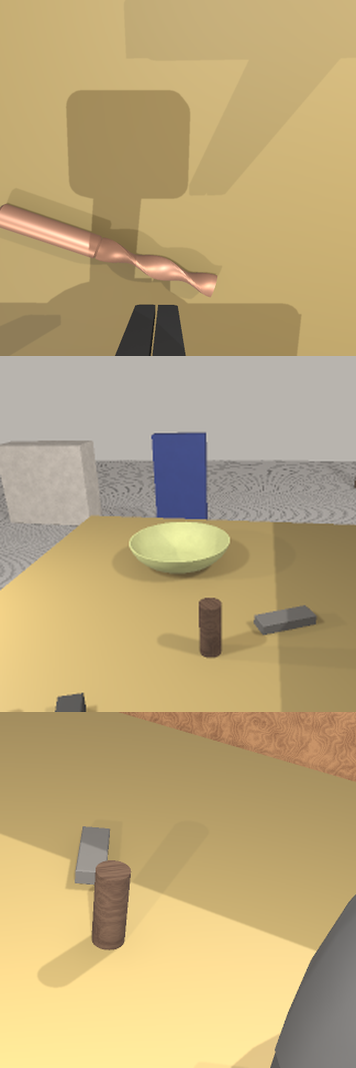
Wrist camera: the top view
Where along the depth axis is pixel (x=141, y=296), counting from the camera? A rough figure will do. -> Pixel (x=141, y=296) sits about 184 mm away.
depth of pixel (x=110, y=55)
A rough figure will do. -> Its depth is about 152 mm.
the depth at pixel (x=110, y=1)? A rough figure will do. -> 146 mm, roughly.
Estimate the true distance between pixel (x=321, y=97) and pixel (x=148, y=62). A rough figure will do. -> My estimate is 70 mm.
